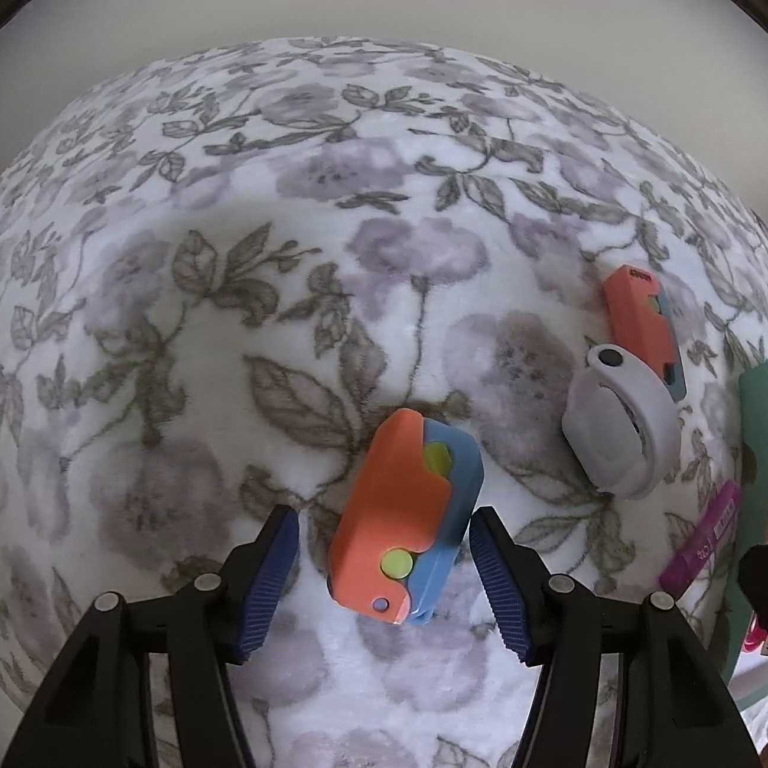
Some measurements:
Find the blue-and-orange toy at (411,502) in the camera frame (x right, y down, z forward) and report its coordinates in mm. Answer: (10, 27, 112)
